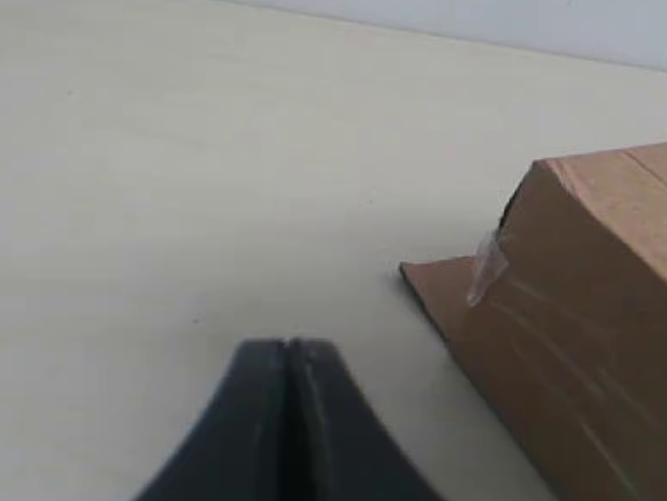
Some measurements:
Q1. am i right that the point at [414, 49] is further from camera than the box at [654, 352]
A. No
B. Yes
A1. B

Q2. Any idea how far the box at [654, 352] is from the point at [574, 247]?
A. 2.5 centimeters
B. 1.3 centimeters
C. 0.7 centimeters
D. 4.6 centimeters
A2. D

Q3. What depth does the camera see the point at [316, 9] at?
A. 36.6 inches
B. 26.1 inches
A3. B

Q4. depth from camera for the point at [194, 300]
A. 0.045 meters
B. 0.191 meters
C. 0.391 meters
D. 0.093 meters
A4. C

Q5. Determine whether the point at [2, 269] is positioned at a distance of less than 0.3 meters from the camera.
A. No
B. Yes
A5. A

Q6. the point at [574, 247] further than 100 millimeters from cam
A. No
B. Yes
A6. B

